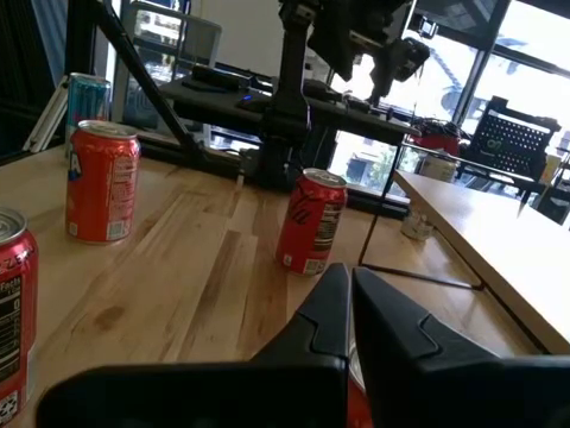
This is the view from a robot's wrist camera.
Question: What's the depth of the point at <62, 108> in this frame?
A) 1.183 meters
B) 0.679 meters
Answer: B

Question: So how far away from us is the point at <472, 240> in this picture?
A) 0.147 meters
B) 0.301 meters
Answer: B

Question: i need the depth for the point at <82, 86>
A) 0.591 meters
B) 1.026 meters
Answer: A

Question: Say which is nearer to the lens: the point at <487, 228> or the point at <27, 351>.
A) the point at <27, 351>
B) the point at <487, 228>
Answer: A

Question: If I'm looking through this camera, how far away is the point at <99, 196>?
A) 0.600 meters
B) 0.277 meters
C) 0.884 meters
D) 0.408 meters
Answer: D

